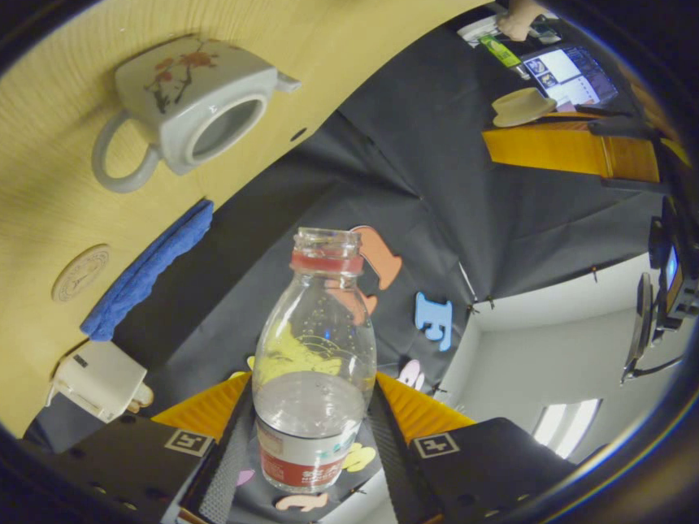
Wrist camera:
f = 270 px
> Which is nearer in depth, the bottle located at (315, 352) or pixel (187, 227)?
bottle located at (315, 352)
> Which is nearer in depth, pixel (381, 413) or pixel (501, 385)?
pixel (381, 413)
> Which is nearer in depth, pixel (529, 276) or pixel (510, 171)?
pixel (510, 171)
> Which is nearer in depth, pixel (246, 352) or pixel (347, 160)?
pixel (246, 352)
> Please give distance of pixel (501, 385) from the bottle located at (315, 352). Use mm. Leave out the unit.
2562
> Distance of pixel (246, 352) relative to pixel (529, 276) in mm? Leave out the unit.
1608
